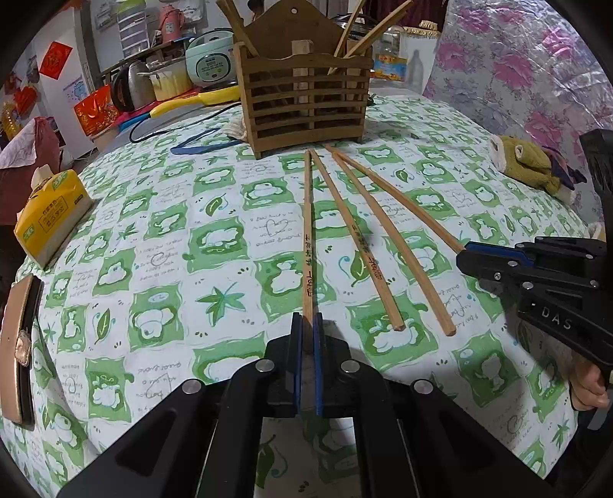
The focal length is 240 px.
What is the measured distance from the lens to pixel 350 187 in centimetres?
20.7

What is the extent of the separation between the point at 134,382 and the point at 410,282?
0.186m

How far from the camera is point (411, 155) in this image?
24.6cm

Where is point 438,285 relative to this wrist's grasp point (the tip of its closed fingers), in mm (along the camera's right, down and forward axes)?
(89, -18, 11)

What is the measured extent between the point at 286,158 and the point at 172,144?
21.2 cm

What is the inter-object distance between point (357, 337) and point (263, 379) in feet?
0.223

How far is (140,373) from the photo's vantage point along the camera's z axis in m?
0.102

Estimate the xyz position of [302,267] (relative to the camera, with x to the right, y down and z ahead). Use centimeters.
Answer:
(-0.4, 0.4, 15.2)

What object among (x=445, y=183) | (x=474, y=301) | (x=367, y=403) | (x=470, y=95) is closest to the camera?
(x=367, y=403)

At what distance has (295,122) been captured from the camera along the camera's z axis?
22.8 centimetres

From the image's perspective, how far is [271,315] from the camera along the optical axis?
0.131 metres

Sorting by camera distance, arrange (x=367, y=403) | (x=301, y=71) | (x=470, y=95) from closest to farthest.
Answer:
(x=367, y=403) < (x=301, y=71) < (x=470, y=95)

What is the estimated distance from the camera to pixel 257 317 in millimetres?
130

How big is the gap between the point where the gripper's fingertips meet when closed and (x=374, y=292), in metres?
0.045

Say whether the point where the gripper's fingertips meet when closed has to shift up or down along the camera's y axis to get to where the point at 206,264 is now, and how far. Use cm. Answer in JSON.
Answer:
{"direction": "up", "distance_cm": 3.2}

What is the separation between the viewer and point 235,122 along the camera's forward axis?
0.896 ft

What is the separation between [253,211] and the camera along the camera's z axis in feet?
0.606

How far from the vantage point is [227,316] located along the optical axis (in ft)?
0.426

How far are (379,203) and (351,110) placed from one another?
14.3 cm

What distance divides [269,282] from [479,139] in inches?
19.01

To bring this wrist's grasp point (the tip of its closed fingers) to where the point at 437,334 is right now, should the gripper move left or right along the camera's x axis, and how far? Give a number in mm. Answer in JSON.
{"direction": "right", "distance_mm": 78}

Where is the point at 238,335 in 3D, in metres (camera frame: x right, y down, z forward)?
(-0.039, 0.041, 0.123)

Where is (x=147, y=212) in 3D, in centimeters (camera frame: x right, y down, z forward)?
(-15.9, -4.8, 19.1)

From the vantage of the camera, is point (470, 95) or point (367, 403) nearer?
point (367, 403)

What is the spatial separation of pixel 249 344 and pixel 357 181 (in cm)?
16.9

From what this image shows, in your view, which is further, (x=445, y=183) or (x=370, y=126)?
(x=370, y=126)

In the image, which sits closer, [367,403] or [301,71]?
[367,403]
